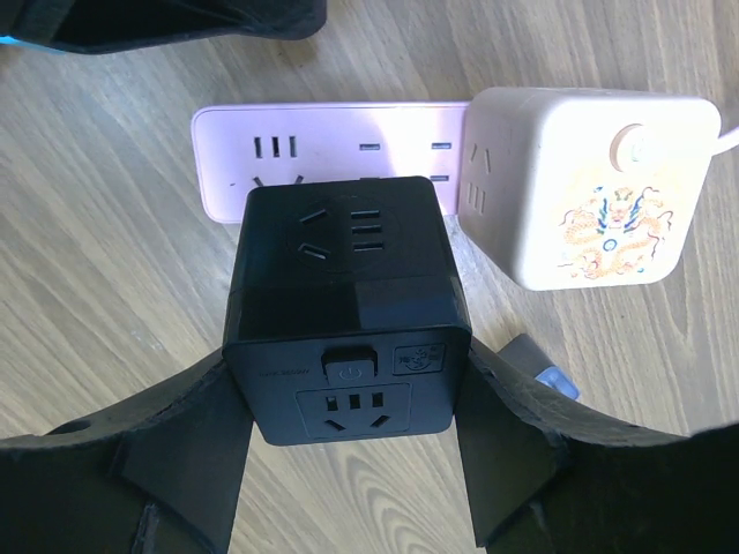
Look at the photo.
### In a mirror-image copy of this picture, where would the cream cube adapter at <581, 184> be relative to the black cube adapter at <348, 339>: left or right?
left

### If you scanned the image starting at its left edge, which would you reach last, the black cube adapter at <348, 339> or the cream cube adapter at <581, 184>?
the cream cube adapter

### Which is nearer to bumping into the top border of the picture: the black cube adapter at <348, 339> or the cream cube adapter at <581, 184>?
the cream cube adapter

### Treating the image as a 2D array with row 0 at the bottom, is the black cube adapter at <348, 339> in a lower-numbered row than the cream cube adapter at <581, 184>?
yes

